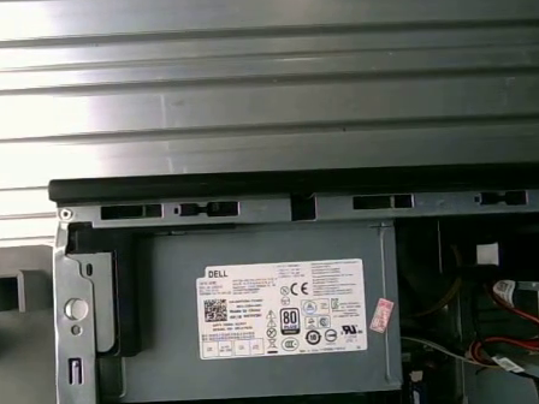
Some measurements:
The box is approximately 7.7 centimetres in width.
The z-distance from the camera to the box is 21.8 centimetres.
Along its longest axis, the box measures 12.4 centimetres.
